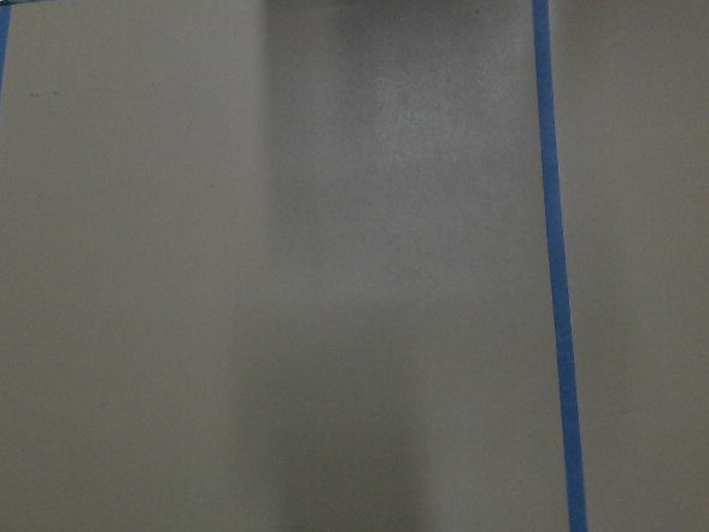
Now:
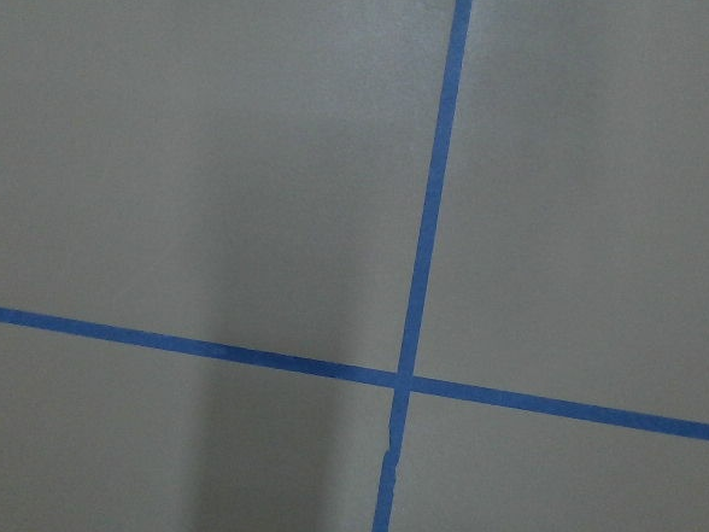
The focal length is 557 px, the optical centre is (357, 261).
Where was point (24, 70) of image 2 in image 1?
[125, 299]
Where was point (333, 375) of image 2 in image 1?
out of view
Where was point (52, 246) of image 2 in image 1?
[174, 477]
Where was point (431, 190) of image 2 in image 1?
[560, 353]
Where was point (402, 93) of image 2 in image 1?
[507, 261]
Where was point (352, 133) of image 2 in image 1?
[466, 308]
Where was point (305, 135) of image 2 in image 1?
[418, 318]
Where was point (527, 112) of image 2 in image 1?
[639, 259]
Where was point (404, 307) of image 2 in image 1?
[561, 484]
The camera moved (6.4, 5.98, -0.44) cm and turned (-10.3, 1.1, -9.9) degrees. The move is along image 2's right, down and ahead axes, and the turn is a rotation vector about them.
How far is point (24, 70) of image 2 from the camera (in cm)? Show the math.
Same point in image 1: (125, 299)
Lens distortion: small
Corrected for the turn = (125, 299) rotated by (10.3, -1.1, 9.9) degrees = (115, 157)
Shift in x = 115 - 24 = 91 px
Pixels from centre = 115 - 357 = -242 px
Depth = (focal length * move right - pixels from centre * move ahead) / shift = (557 * 6.4 - (-242) * (-0.44)) / 91 = (3564.8 - 106.48) / 91 = 3458.32 / 91 = 38.0 cm
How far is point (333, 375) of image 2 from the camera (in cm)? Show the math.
Same point in image 1: out of view, so can't triangulate
Depth by eye ≈ 35.7 cm
